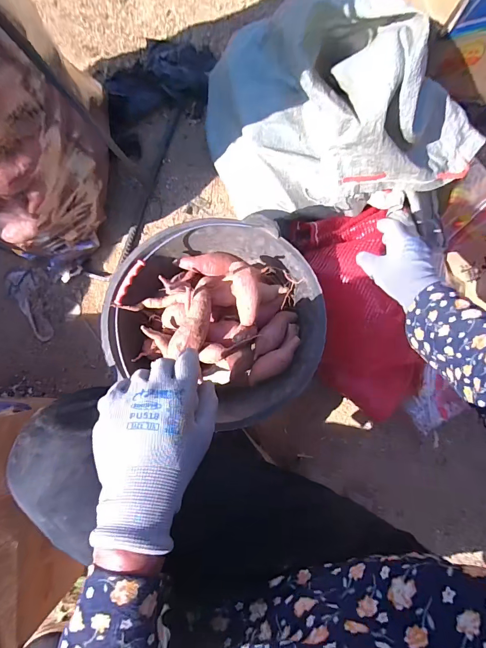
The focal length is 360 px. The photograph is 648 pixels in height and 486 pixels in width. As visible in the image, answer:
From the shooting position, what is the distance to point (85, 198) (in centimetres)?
59.2

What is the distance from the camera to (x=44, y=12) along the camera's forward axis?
0.755 meters

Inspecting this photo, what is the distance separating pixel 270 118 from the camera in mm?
579

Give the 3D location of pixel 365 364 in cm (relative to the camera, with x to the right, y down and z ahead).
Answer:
(19.5, 6.5, 57.1)

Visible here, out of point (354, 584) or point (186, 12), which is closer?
point (354, 584)

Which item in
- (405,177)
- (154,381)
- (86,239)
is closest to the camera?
(154,381)

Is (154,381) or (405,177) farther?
(405,177)

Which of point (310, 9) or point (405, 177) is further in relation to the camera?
point (405, 177)

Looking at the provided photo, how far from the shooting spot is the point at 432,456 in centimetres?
66.2

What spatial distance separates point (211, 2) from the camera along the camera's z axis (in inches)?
28.80

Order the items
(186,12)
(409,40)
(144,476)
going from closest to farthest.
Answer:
(144,476) < (409,40) < (186,12)

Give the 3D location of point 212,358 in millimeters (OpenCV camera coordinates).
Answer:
(-45, 49, 517)

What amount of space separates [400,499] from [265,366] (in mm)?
382

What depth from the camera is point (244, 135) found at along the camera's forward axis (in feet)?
1.939

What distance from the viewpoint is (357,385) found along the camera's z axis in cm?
59.6

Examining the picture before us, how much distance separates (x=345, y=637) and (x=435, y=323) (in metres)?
0.287

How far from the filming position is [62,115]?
0.492 m

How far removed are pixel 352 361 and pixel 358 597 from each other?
398mm

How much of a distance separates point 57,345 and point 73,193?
11.35 inches

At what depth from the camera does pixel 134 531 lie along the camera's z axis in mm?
237

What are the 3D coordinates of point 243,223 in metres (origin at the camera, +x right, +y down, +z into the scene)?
(0.001, -0.148, 0.526)

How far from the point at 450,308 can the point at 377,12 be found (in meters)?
0.373

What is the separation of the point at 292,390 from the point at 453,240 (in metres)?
0.448
